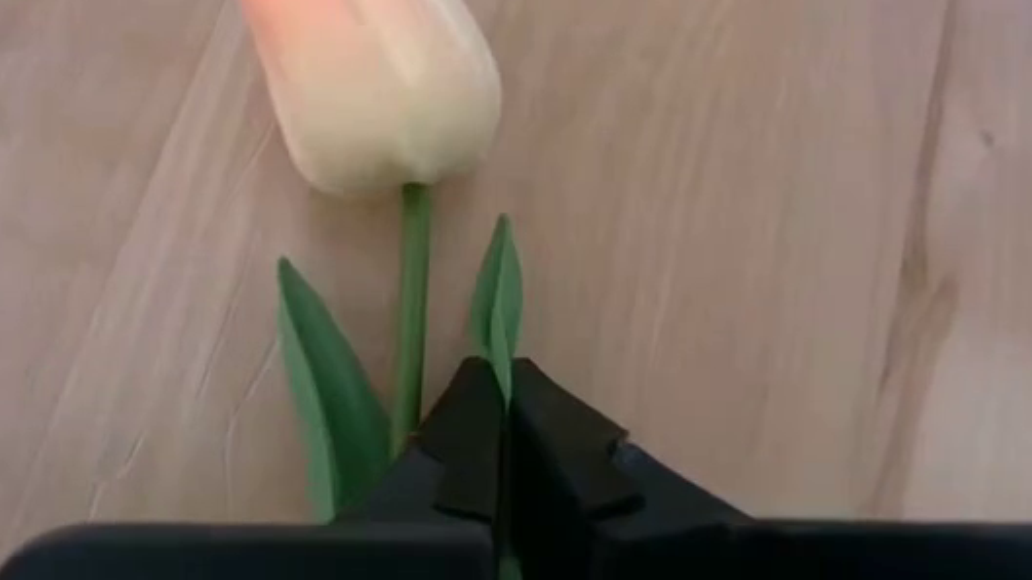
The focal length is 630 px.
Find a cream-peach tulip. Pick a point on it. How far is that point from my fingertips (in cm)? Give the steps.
Where the fingertips would meet: at (493, 400), depth: about 11.0 cm
Cream-peach tulip: at (371, 41), depth: about 9.1 cm
Forward = object depth - fingertip depth = 9.1 - 11.0 = -1.9 cm
Right of the fingertips: about -1.9 cm
Down from the fingertips: about -5.5 cm
Total distance = sqrt(forward^2 + right^2 + down^2) = sqrt((-1.9)^2 + (-1.9)^2 + (-5.5)^2) = 6.1 cm
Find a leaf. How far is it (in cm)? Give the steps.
Location: (344, 426)
Opposite edges: (290, 392), (365, 376)
Apparent span = sqrt((365 - 290)^2 + (392 - 376)^2) = 77 px
True span: about 1.1 cm
Distance from the camera = focal length * true span / apparent span = 630 * 1.1 / 77 = 9.0 cm
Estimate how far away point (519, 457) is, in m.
0.083
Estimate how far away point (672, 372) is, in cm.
10.3
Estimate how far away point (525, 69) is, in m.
0.105
